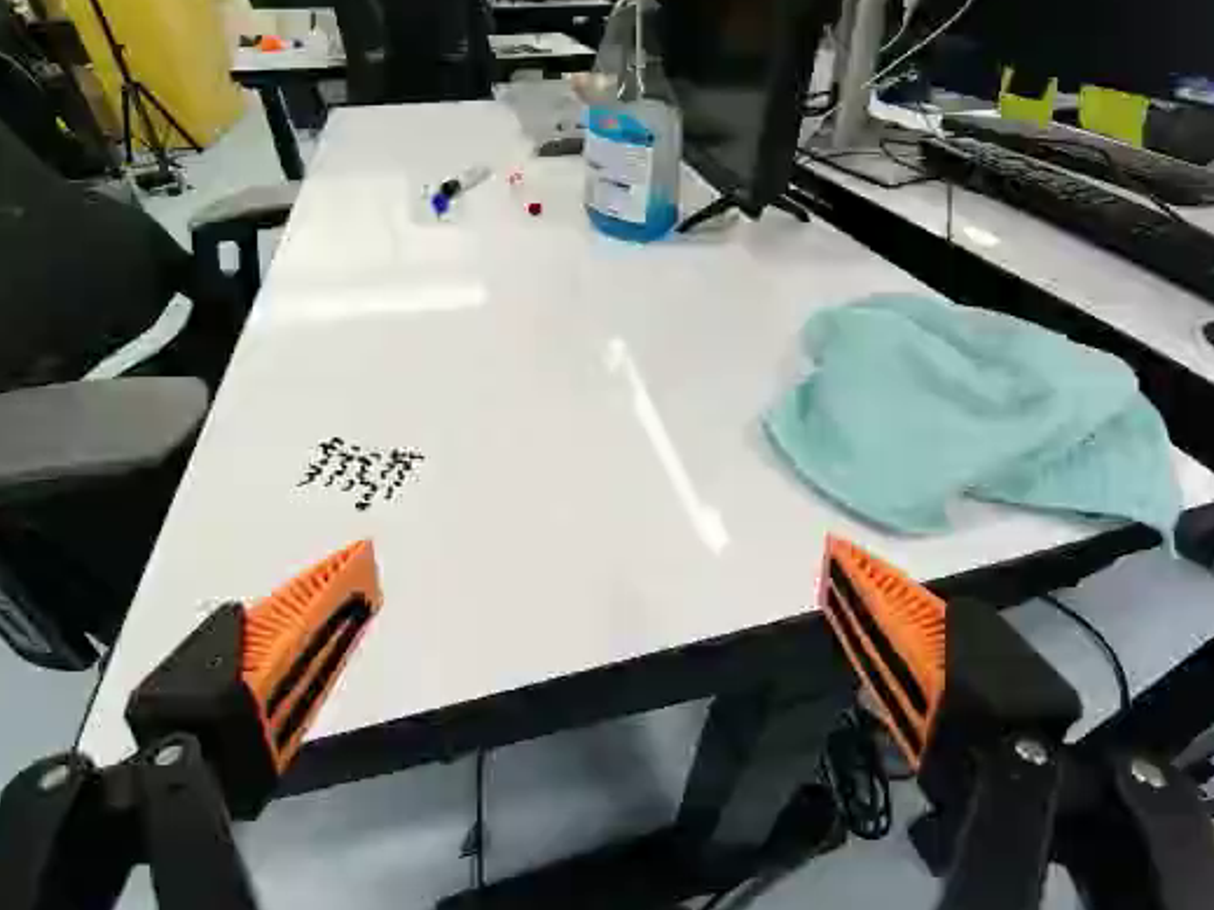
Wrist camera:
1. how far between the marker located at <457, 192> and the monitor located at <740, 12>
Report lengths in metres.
0.369 m
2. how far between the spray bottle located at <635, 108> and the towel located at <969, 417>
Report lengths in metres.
0.401 m
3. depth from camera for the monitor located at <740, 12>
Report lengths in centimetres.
49.6 cm
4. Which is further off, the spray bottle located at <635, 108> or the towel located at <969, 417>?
The spray bottle
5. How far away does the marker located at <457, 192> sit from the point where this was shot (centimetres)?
69.5 cm
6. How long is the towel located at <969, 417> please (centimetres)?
22.7 cm
